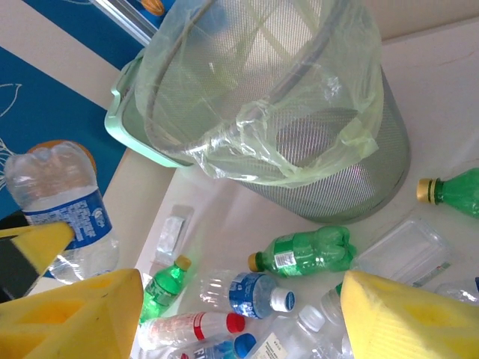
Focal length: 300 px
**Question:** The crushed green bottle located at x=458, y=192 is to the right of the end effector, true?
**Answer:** yes

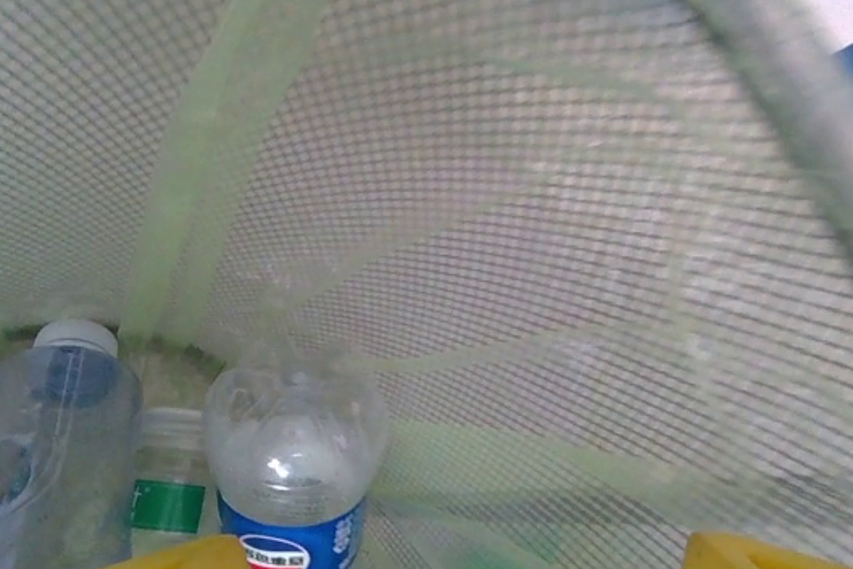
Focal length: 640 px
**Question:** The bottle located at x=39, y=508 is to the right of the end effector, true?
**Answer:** no

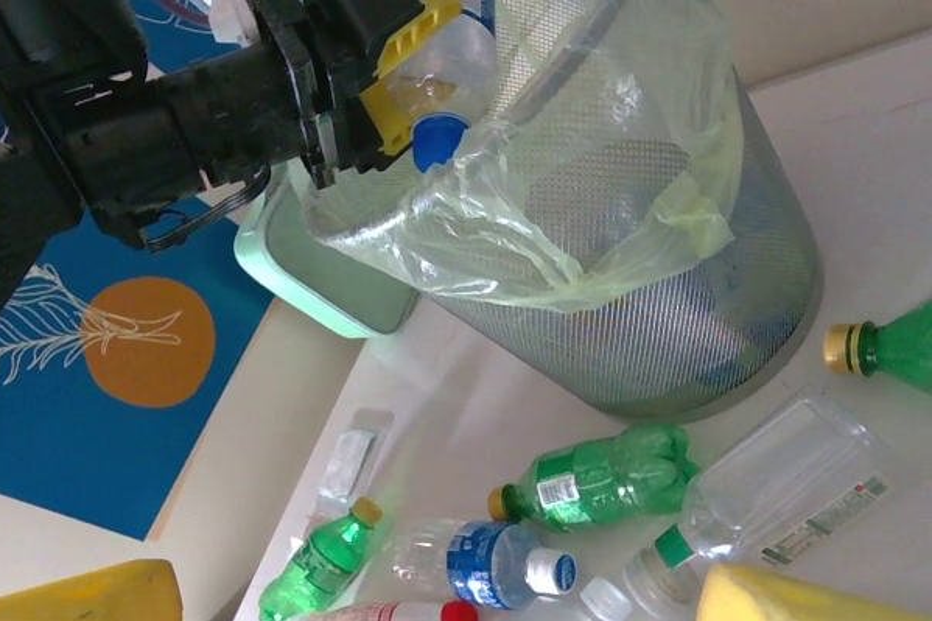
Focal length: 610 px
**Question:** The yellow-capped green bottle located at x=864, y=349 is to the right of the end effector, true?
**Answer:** yes

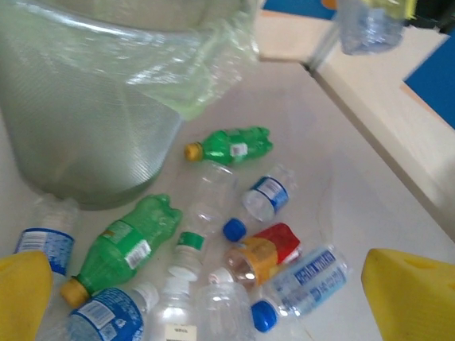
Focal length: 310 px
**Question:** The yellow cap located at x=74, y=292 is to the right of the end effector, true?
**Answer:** no

